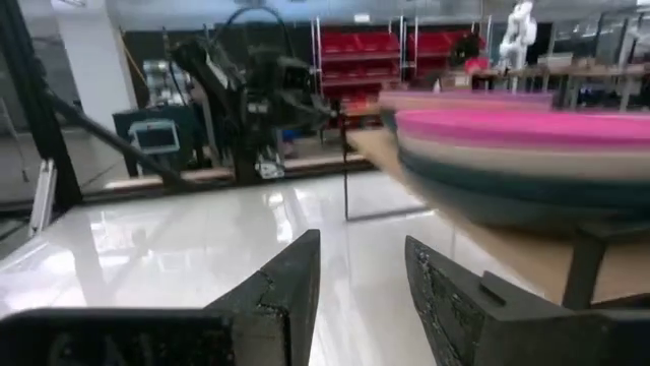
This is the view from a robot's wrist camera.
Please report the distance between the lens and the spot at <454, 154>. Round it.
6 in.
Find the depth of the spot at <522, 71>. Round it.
119 in.
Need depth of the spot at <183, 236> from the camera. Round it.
20 in.
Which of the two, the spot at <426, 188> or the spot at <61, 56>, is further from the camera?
The spot at <61, 56>.
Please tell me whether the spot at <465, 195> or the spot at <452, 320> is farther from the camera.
The spot at <465, 195>.
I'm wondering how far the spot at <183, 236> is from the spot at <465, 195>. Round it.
18 in.
